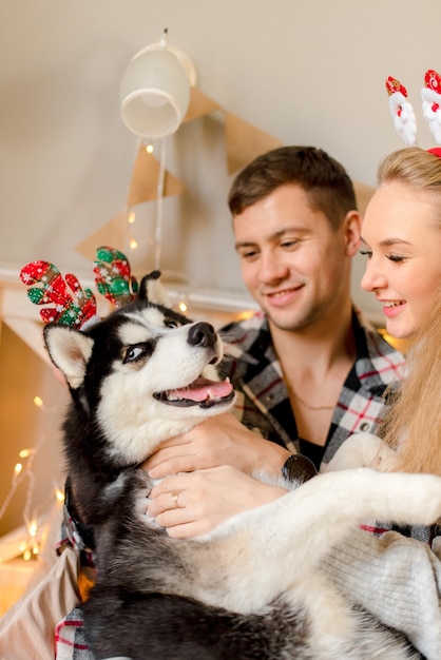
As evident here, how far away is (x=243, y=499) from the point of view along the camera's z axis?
4.49ft

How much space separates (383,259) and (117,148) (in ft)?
4.47

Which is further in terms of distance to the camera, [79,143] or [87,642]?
[79,143]

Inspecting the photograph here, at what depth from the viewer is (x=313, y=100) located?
8.34 ft

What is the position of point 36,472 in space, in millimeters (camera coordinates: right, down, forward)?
(-719, 558, 2578)

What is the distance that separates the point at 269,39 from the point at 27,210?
1134mm

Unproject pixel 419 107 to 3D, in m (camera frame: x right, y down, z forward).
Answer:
(0.74, -0.83, 2.47)

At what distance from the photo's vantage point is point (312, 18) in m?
2.50

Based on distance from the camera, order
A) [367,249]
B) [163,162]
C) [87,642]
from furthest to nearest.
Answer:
[163,162], [367,249], [87,642]

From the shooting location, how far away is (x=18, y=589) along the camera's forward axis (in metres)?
2.27

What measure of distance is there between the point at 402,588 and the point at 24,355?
5.84 feet

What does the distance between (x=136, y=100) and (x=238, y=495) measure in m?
1.48

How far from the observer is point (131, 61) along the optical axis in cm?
225

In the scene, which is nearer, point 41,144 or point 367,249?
point 367,249

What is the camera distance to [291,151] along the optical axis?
7.16 ft

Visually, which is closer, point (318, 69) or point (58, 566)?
point (58, 566)

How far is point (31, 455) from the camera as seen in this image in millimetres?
2523

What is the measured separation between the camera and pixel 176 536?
53.1 inches

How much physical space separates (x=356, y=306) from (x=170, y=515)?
1.32m

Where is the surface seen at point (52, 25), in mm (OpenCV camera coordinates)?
(-634, -1148, 2490)

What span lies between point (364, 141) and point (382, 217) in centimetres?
109

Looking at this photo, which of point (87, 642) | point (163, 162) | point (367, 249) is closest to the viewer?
point (87, 642)

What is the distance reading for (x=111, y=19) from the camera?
250 cm
